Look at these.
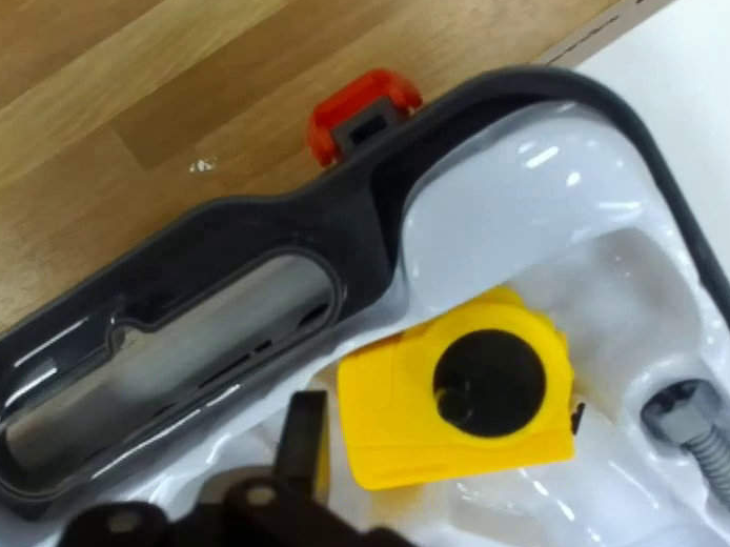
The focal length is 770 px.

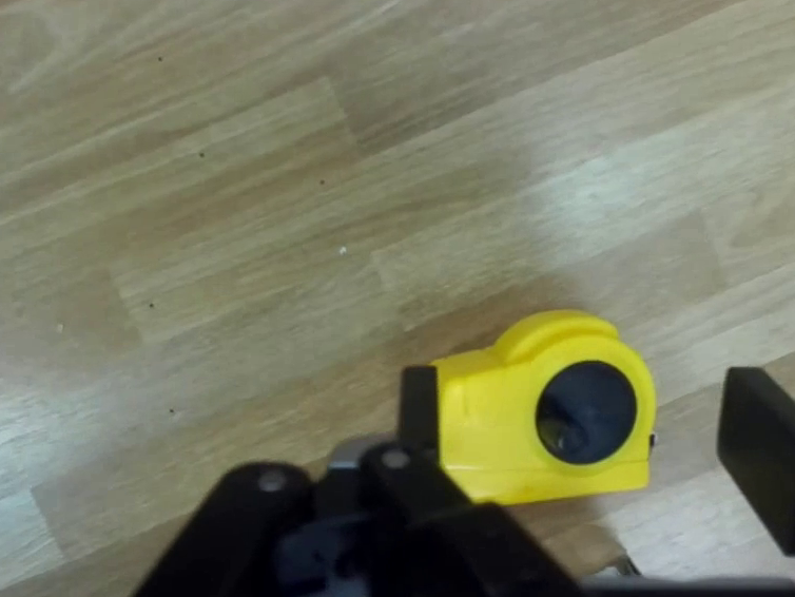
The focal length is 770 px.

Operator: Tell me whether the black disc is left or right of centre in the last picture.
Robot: right
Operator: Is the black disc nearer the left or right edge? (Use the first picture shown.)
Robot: right
